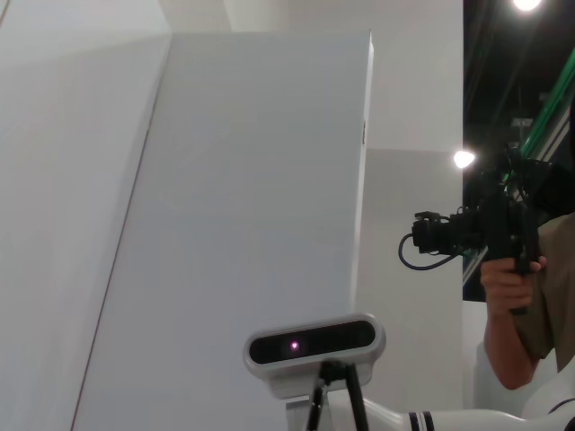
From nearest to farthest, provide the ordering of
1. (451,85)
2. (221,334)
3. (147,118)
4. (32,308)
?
(32,308) → (221,334) → (147,118) → (451,85)

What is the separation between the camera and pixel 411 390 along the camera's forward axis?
1.78 m

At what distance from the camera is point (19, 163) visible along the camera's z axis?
0.67 metres

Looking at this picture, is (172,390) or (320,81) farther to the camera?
(320,81)

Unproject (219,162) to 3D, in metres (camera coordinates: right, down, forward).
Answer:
(-0.109, -0.099, 0.967)

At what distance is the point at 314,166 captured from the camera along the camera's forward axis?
0.94 metres

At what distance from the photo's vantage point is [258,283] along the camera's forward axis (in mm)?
872

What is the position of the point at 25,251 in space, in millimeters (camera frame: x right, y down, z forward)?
(-319, 42, 689)

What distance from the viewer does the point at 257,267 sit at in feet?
2.90

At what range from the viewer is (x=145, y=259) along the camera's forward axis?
2.985 ft

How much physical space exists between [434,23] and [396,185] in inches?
31.83

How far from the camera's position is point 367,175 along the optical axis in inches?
83.62

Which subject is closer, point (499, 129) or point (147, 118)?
point (147, 118)

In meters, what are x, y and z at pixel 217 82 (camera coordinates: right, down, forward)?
(-0.120, -0.257, 1.037)

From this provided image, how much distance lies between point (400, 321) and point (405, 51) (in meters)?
1.17

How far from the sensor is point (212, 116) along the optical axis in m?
1.01

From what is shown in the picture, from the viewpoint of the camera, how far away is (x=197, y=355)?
0.84 meters

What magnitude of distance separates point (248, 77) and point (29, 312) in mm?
570

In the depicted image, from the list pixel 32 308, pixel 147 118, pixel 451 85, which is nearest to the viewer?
pixel 32 308

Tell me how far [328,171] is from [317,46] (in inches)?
10.68

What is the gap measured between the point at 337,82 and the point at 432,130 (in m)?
1.27

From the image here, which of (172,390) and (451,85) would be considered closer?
(172,390)

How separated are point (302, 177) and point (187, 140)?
22.5cm
